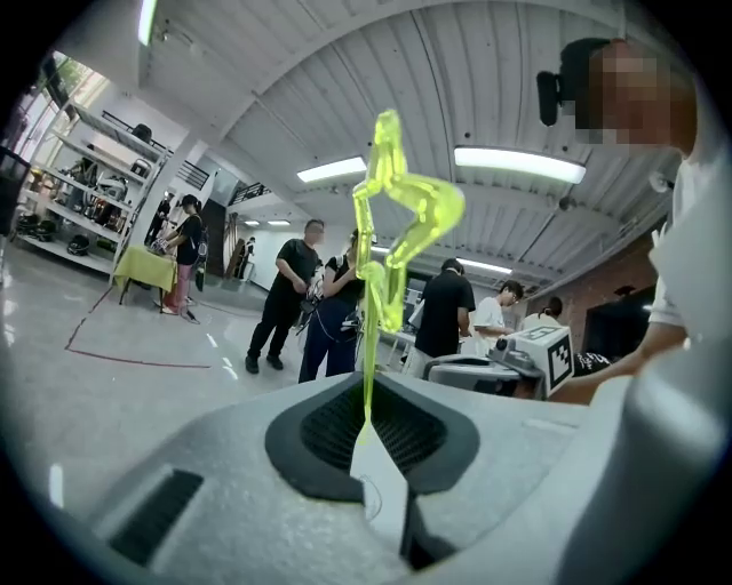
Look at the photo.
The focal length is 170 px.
**Give a pixel on the yellow-green star stick, and its distance along the optical axis in m.**
394,217, 3.56 m

**Tell me how far into the scene the point at 239,245 sits, measured from the camera. Tell me briefly.**
I'd say 4.65 m.

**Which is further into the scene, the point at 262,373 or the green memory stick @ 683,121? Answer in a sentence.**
No green memory stick in view, so I can't say.

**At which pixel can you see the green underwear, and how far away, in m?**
I can't see the green underwear here.

**How far is the point at 278,280 from the point at 292,229? Tell me briefly.**
Roughly 3.89 m in a straight line.

